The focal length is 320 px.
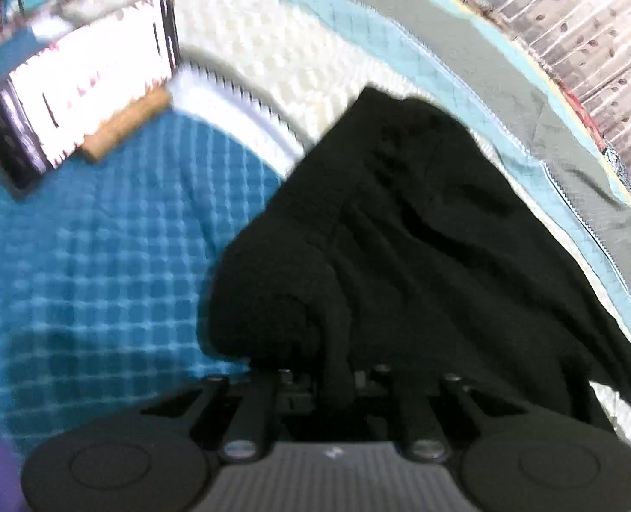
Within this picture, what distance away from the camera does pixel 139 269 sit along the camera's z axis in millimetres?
126

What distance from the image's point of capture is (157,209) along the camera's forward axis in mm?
145

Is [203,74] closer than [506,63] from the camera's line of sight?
Yes

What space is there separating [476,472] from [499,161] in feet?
1.433

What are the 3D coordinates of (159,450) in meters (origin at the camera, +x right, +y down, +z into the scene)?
(-0.034, 0.040, 0.053)

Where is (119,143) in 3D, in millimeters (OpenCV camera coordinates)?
(-115, -68, 154)

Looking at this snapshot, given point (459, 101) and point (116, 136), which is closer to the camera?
point (116, 136)

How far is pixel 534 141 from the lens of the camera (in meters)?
0.417

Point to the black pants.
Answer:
(411, 242)

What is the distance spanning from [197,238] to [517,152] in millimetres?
460

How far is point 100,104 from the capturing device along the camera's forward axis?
147 mm

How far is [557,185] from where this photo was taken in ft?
1.353

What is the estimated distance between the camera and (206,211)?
0.156 m

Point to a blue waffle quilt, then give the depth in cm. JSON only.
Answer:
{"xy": [111, 251], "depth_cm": 12.2}

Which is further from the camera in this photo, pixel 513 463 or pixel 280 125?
pixel 280 125

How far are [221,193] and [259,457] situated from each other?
13.7 cm

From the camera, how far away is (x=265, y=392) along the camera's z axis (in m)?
0.083

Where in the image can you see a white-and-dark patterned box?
(86,92)

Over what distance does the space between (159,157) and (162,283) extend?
77 mm

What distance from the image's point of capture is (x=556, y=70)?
2.430 ft
